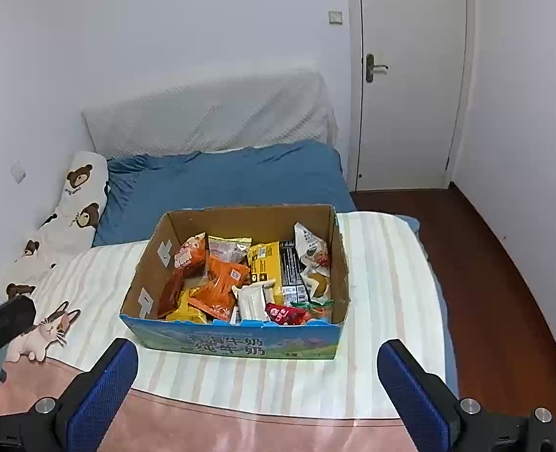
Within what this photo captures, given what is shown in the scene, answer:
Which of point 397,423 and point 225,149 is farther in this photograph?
point 225,149

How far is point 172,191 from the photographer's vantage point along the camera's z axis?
58.20 inches

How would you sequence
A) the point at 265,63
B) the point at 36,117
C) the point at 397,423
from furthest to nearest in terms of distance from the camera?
the point at 265,63, the point at 36,117, the point at 397,423

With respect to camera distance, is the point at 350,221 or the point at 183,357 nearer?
the point at 183,357

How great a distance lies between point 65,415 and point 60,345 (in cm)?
54.4

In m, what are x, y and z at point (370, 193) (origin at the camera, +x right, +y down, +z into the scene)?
(0.730, -0.269, 2.279)

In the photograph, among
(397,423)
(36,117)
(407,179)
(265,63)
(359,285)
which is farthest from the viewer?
(407,179)

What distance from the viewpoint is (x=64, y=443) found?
47mm

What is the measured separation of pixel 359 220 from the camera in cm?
65.1

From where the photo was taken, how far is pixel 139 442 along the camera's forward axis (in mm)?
328

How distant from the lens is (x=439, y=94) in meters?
1.80

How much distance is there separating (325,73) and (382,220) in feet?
4.60

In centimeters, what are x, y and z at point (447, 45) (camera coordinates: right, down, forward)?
(118.4, -128.8, 155.5)

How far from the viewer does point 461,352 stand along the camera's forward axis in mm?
1252

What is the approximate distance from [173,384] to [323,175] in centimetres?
125.4

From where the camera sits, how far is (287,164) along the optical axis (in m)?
1.58

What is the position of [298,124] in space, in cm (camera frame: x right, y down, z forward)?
(13.3, -63.0, 178.1)

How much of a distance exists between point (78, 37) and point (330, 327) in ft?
6.66

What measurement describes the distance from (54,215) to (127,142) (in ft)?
2.28

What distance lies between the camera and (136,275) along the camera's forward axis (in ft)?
1.48

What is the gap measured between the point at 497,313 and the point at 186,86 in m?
2.28

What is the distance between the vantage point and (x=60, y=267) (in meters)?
0.60
